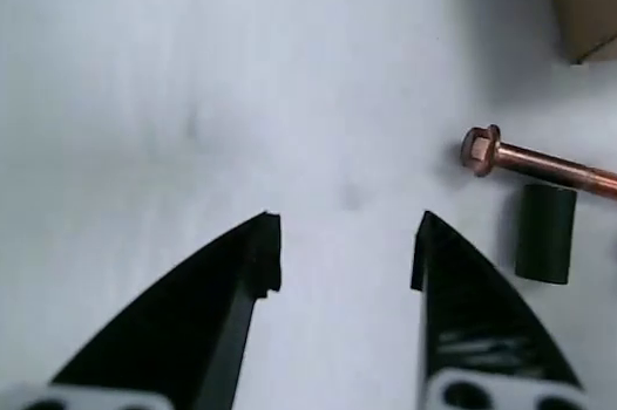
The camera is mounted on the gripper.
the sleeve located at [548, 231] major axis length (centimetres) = 3.4
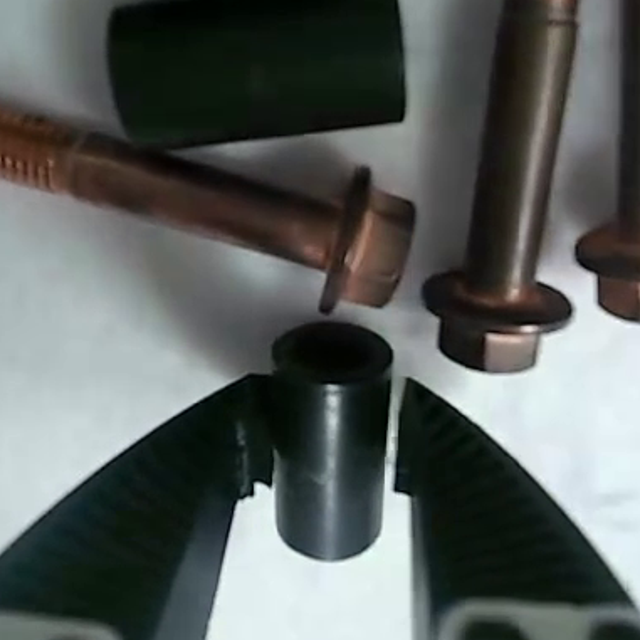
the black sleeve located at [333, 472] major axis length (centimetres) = 3.7
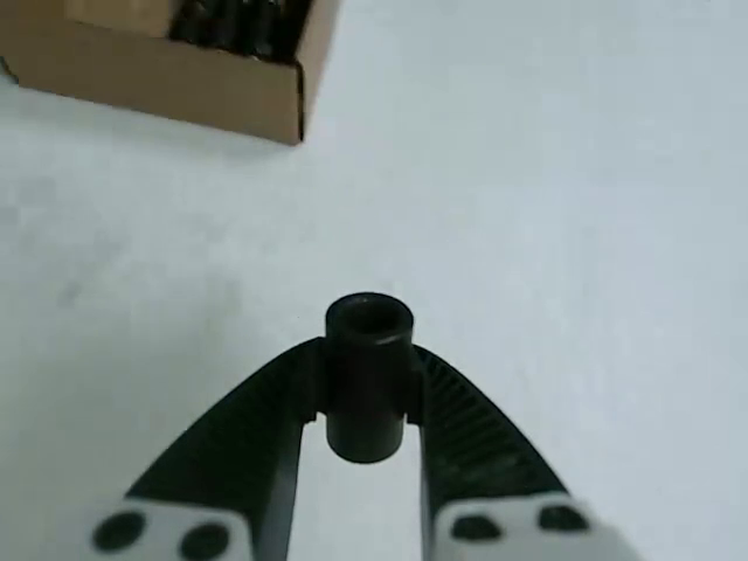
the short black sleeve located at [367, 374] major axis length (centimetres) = 4.3
